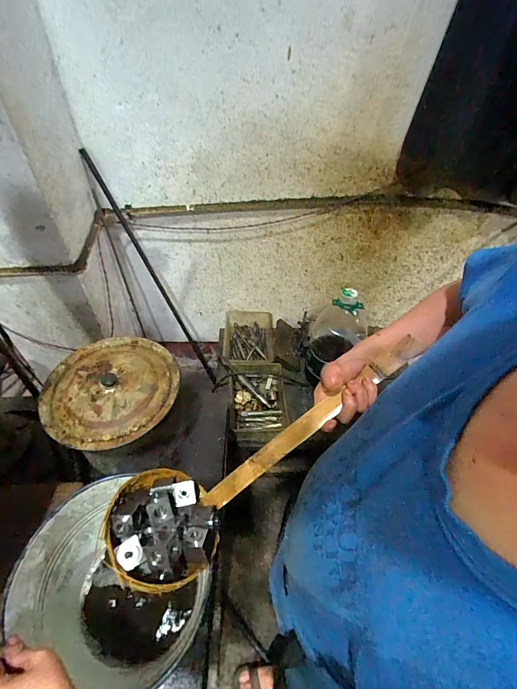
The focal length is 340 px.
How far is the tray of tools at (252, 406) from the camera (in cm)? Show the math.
Endpoints: (259, 370), (259, 433)
True span ≈ 20.1 cm
Apparent span = 433 - 370 = 63 px
Distance = focal length · true span / apparent span = 340 · 20.1 / 63 = 108.5 cm
